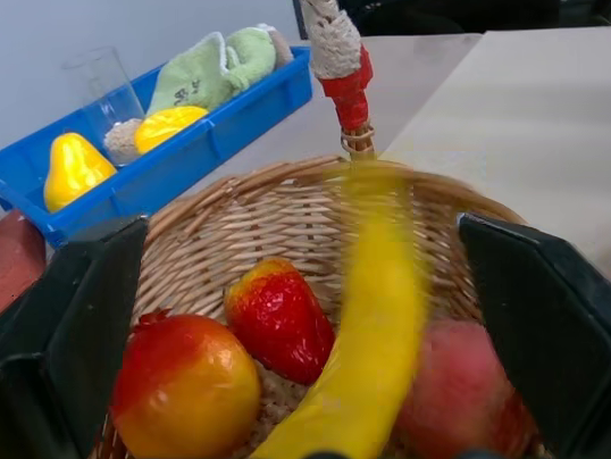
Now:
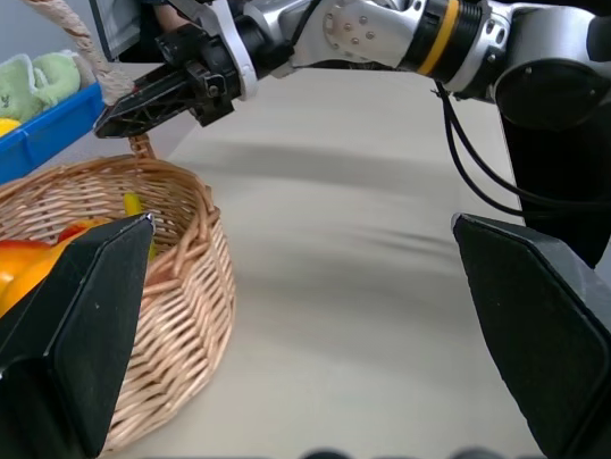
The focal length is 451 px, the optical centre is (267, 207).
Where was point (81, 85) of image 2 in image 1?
[276, 65]
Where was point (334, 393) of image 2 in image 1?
out of view
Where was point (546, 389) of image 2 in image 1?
on the gripper
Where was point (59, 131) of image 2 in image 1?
[249, 120]
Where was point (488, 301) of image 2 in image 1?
on the gripper
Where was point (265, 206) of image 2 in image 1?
hidden
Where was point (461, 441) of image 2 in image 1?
out of view
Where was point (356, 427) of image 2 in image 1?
out of view
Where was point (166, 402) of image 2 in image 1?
out of view
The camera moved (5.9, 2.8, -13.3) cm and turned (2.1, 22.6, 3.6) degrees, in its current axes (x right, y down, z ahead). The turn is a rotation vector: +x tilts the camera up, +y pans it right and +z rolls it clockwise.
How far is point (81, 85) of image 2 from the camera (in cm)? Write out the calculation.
Same point in image 1: (276, 65)
Lens distortion: small
Corrected for the turn = (276, 65) rotated by (-2.1, -22.6, -3.6) degrees = (81, 78)
Shift in y = 78 - 85 = -7 px, too small to triangulate
Estimated depth: about 65.5 cm
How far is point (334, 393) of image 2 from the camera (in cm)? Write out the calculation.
Same point in image 1: out of view, so can't triangulate
Estimated depth: about 28.3 cm
